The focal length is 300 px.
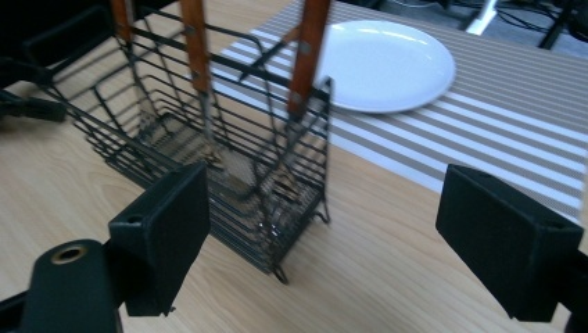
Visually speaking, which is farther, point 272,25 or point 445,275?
point 272,25

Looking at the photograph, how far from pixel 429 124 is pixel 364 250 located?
0.558 ft

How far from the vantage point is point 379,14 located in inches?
19.48

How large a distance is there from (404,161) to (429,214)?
0.061 m

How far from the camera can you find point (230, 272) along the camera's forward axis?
243 mm

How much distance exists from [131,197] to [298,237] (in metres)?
0.173

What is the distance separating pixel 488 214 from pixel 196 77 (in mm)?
183

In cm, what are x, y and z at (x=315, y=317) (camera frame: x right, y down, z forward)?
(1.6, 11.0, 21.9)

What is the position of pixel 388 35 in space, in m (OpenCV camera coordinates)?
(0.137, -0.188, 0.432)

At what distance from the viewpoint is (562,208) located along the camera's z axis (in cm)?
26.0

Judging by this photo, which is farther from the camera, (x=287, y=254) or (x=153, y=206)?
(x=287, y=254)

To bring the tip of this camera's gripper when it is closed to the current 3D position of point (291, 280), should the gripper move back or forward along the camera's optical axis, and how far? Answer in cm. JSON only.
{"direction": "forward", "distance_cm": 12.4}

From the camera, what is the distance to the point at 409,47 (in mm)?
415

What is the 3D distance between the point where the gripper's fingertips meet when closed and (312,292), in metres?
0.148

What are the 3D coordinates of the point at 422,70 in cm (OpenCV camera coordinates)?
(16.5, -12.3, 38.6)

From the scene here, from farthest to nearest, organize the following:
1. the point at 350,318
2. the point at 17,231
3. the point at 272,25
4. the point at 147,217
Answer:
the point at 272,25, the point at 17,231, the point at 350,318, the point at 147,217

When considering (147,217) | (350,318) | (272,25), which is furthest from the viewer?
(272,25)

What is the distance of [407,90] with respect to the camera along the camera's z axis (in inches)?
14.24

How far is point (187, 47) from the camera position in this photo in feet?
0.618

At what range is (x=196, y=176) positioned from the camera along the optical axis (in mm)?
83

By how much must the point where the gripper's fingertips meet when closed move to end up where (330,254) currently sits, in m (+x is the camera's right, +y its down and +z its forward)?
(0.022, 0.066, 0.136)

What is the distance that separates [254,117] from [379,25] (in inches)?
9.46

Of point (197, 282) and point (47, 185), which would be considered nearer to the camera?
point (197, 282)

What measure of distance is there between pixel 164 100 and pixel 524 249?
15.49 inches

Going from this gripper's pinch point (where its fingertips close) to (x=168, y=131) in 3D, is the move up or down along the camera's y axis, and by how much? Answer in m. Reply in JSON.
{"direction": "up", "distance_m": 0.047}

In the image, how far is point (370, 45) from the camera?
1.403 feet

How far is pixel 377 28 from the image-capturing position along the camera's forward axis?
43.8 centimetres
